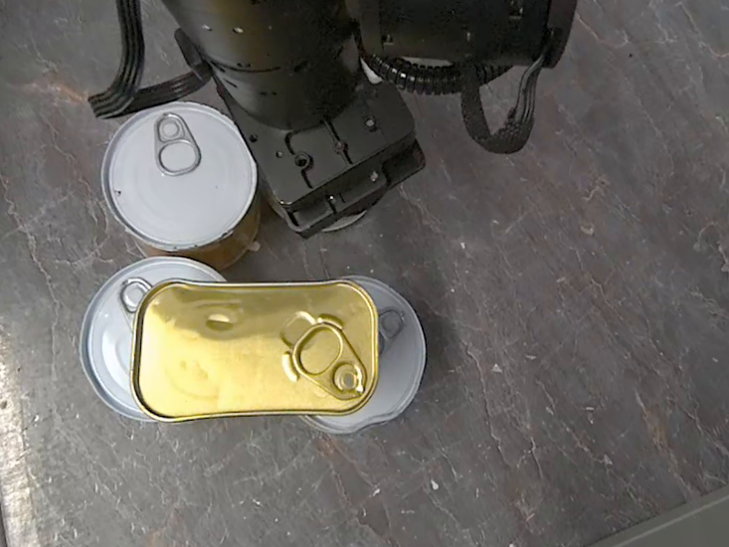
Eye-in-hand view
- the gold tin at (277, 346) max extent (cm): 10
- the gold tin at (277, 346) distance from lens (cm): 29
